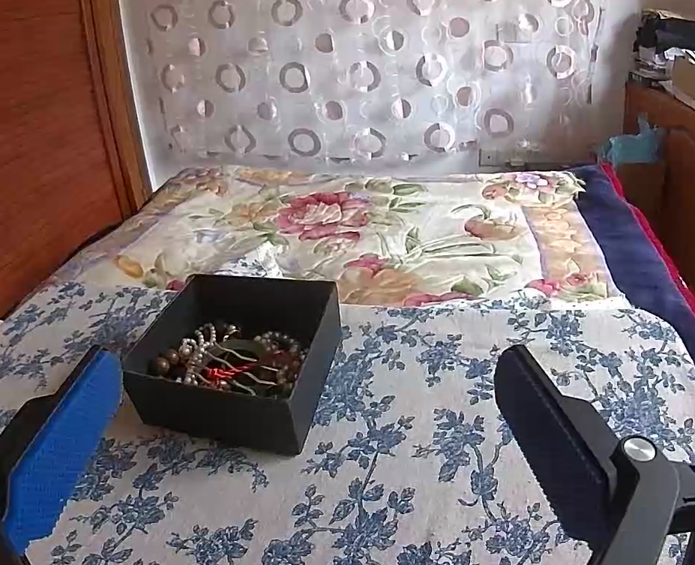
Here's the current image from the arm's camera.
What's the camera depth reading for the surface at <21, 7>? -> 79.6 centimeters
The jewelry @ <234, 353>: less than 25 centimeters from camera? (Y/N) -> N
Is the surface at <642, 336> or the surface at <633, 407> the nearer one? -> The surface at <633, 407>
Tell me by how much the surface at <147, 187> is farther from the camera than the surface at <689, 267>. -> 91.6 centimeters
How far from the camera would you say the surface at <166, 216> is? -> 123.2 centimeters
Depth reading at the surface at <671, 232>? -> 151.2 centimeters
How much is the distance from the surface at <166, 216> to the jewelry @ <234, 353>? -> 102.1 centimeters
